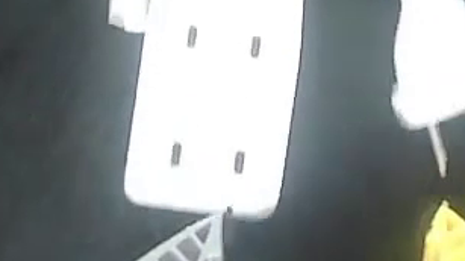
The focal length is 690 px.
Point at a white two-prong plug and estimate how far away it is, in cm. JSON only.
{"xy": [450, 76], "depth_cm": 13.3}
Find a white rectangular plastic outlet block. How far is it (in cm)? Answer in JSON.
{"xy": [221, 40], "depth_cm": 12.3}
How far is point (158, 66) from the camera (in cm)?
12.2
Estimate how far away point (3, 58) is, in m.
0.136
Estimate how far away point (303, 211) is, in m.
0.147
